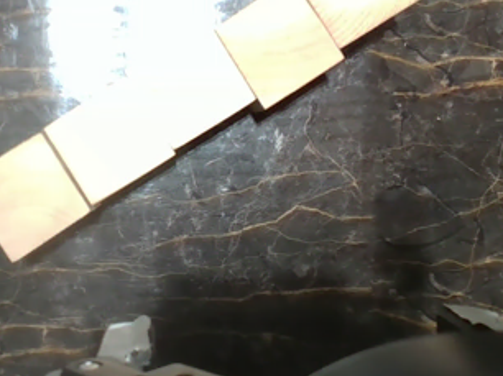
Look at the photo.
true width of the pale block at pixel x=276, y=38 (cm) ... 5
